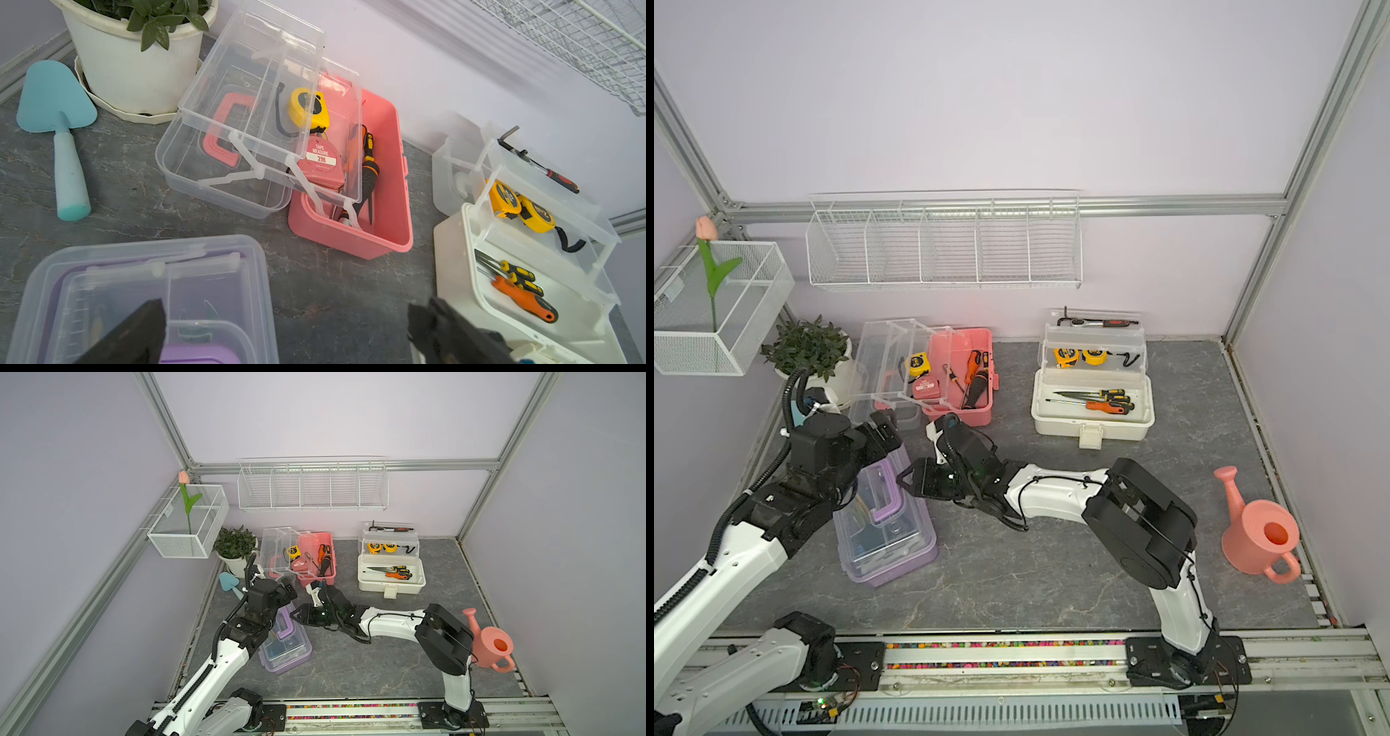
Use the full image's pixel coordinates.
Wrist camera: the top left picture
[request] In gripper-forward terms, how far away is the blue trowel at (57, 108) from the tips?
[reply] About 25.1 centimeters
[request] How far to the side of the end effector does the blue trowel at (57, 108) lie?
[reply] 27.8 centimeters left
